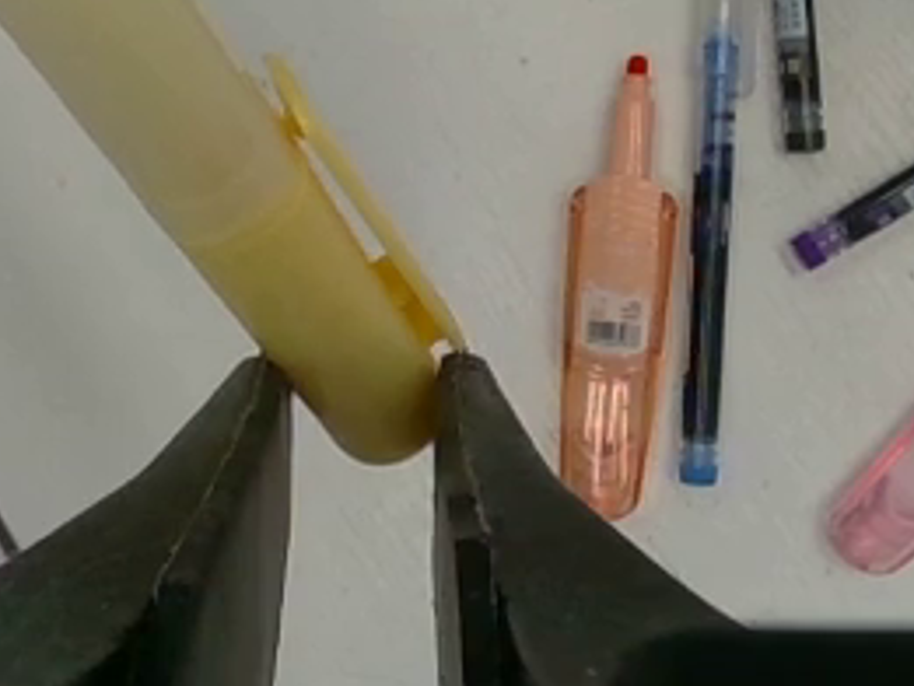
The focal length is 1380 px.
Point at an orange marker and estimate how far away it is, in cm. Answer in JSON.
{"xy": [618, 215], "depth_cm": 34.1}
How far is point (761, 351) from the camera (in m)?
0.344
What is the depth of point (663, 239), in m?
0.341
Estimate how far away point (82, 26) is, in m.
0.111
